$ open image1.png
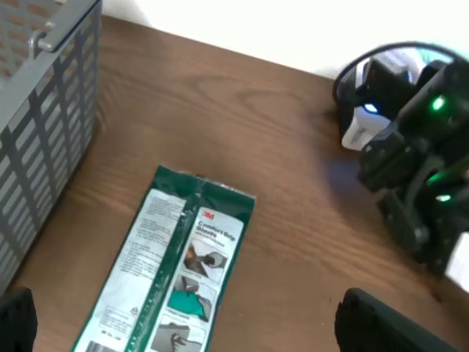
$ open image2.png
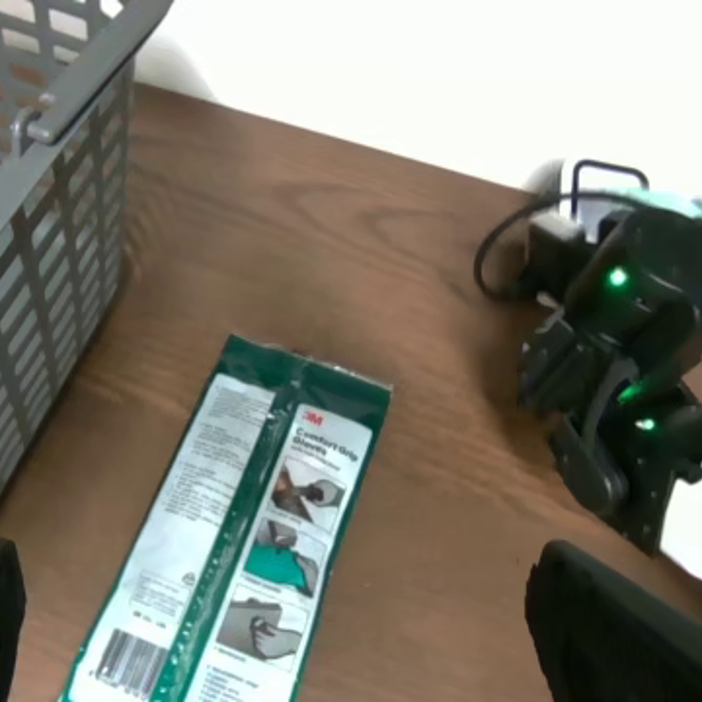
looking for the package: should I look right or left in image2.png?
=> Left.
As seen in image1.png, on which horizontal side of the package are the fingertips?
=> Right.
